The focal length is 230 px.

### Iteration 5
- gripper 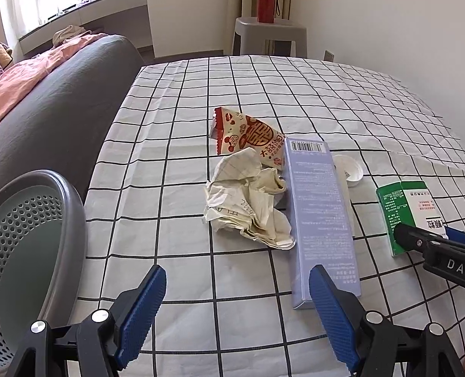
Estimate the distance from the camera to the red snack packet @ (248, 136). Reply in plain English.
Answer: I'd say 0.220 m.
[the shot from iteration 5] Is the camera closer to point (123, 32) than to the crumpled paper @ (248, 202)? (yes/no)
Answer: No.

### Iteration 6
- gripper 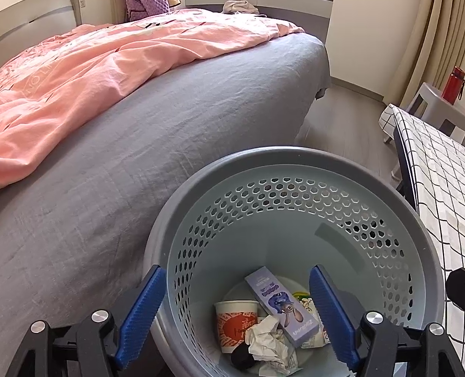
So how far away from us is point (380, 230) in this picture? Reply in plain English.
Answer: 0.230 m, roughly.
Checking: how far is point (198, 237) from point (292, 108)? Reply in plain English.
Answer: Just about 0.432 m.
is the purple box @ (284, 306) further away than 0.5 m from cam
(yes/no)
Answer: No.
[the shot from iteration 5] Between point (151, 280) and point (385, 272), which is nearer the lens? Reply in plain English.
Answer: The nearer one is point (151, 280).
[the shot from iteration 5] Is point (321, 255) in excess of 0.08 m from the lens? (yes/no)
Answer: Yes.
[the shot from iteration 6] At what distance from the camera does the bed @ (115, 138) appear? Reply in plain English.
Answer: It's 0.229 m away.
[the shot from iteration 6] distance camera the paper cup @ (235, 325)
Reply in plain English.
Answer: Maybe 0.295 m.
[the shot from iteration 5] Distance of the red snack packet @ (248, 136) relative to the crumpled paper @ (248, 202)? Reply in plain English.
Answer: Around 0.073 m, point to point.
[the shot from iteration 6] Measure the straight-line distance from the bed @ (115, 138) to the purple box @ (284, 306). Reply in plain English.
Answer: They're about 0.320 m apart.
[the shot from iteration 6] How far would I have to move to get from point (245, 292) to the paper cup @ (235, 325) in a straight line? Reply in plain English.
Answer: My estimate is 0.083 m.
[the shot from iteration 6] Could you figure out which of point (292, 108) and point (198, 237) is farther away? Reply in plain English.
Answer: Point (292, 108) is more distant.
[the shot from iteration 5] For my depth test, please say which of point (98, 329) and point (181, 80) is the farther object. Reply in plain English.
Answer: Point (181, 80).
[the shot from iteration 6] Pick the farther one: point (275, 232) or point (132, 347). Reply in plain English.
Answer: Probably point (275, 232).
